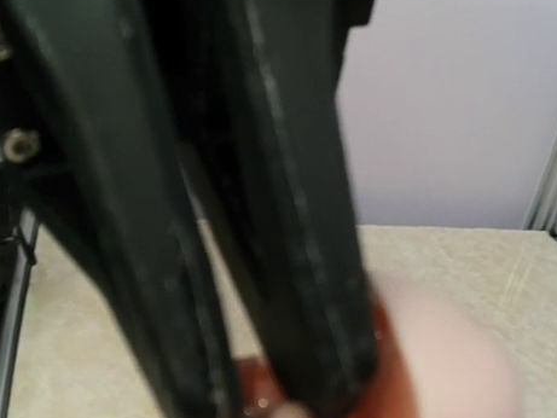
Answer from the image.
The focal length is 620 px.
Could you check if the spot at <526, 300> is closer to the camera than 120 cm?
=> Yes
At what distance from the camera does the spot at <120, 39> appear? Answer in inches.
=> Looking through the camera, the spot at <120, 39> is about 2.5 in away.
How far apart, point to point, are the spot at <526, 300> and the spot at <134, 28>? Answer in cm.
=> As the crow flies, the spot at <526, 300> to the spot at <134, 28> is 71.8 cm.
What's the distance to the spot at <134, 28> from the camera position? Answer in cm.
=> The spot at <134, 28> sits 6.4 cm from the camera.
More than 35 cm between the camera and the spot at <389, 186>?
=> Yes
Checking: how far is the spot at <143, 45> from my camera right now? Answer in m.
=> The distance between the lens and the spot at <143, 45> is 0.064 m.
